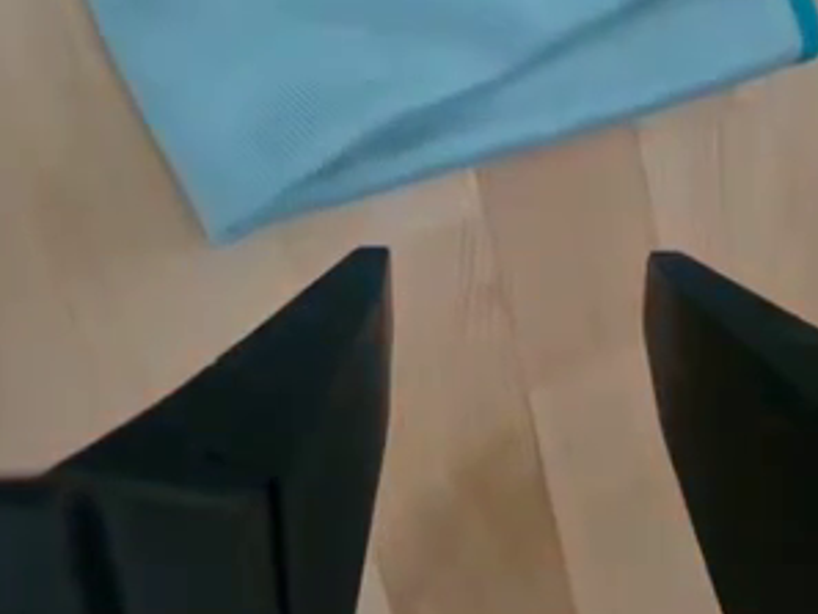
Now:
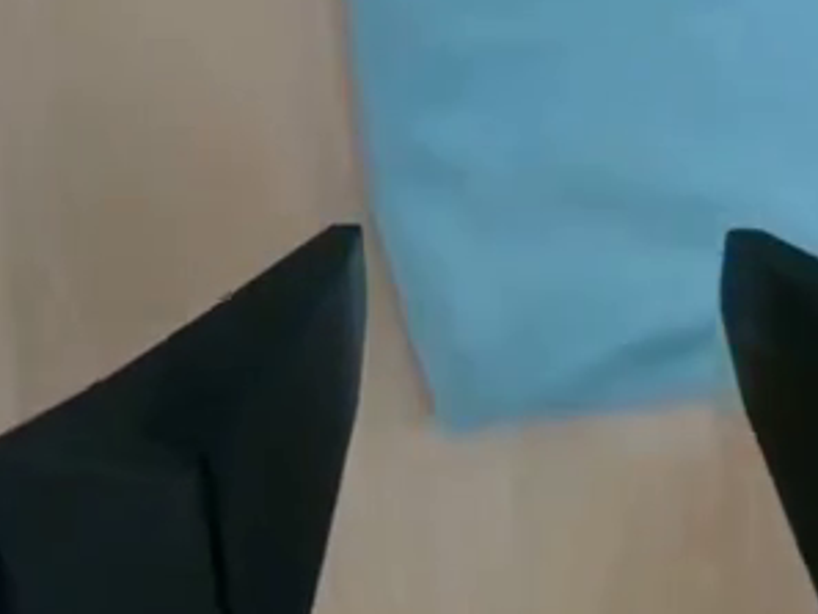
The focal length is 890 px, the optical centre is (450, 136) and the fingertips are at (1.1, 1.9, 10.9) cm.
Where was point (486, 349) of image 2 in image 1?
[238, 163]
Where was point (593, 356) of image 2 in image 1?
[341, 151]
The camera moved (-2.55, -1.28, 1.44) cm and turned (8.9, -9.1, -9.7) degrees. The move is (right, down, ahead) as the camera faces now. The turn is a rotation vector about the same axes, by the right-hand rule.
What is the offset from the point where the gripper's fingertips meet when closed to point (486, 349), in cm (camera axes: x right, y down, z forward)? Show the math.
Match in image 1: (238, 163)
Lens distortion: small
With the camera's turn undone = (238, 163) rotated by (-8.9, 9.1, 9.7) degrees = (368, 276)
Disparity in x = 368 - 486 = -118 px
Pixels from centre = 368 - 450 = -82 px
Depth = (focal length * move right - pixels from centre * move ahead) / disparity = (890 * (-2.55) - (-82) * 1.44) / (-118) = (-2269.5 - (-118.08)) / (-118) = -2151.42 / (-118) = 18.2 cm
Right of the camera = (x - centre x) * depth / focal length = (486 - 450) * 18.2 / 890 = 0.7 cm
Down from the camera = (y - centre y) * depth / focal length = (349 - 136) * 18.2 / 890 = 4.4 cm
From the fingertips = (right, down, depth) - fingertips = (0.7, 4.4, 18.2) - (1.1, 1.9, 10.9) = (-0.4, 2.5, 7.3) cm
Would closing now pinch that exact spot? no
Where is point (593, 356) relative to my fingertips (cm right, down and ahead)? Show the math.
Match in image 1: (341, 151)
Lens distortion: small
With the camera's turn undone = (341, 151) rotated by (-8.9, 9.1, 9.7) degrees = (469, 283)
Disparity in x = 469 - 593 = -124 px
Pixels from centre = 469 - 450 = 19 px
Depth = (focal length * move right - pixels from centre * move ahead) / disparity = (890 * (-2.55) - 19 * 1.44) / (-124) = (-2269.5 - 27.36) / (-124) = -2296.86 / (-124) = 18.5 cm
Right of the camera = (x - centre x) * depth / focal length = (593 - 450) * 18.5 / 890 = 3.0 cm
Down from the camera = (y - centre y) * depth / focal length = (356 - 136) * 18.5 / 890 = 4.6 cm
From the fingertips = (right, down, depth) - fingertips = (3.0, 4.6, 18.5) - (1.1, 1.9, 10.9) = (1.9, 2.7, 7.6) cm
Would closing now pinch that exact spot? no
